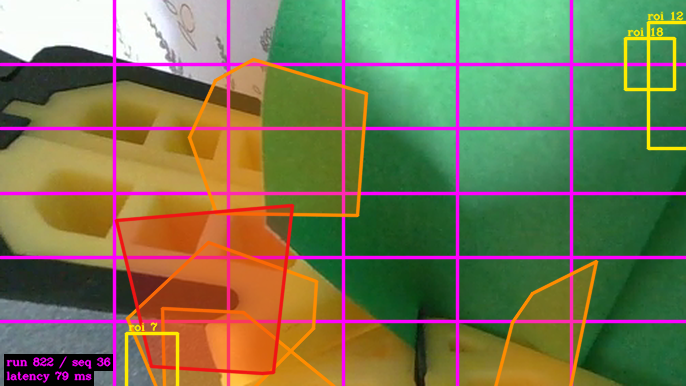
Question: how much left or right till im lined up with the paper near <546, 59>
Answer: 0.5 inches right

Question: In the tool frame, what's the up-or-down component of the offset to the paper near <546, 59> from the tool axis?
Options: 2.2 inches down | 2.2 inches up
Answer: 2.2 inches up

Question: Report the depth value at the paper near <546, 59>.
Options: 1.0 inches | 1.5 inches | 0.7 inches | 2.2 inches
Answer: 2.2 inches

